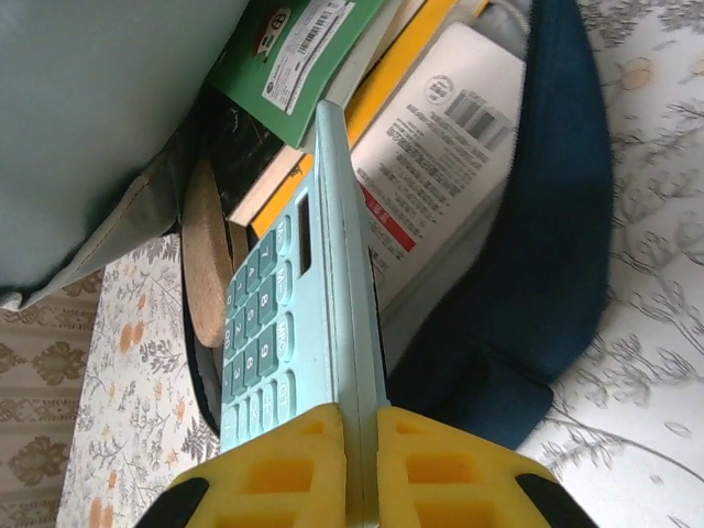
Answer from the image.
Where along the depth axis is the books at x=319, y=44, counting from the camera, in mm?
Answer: 221 millimetres.
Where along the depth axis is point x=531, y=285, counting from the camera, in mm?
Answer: 156 millimetres.
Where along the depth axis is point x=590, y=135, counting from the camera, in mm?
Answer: 156 millimetres.
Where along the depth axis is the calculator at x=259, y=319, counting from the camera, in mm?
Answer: 177 millimetres.
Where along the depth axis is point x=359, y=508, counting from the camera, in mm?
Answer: 78 millimetres.
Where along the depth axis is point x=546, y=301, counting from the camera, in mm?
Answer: 155 millimetres.
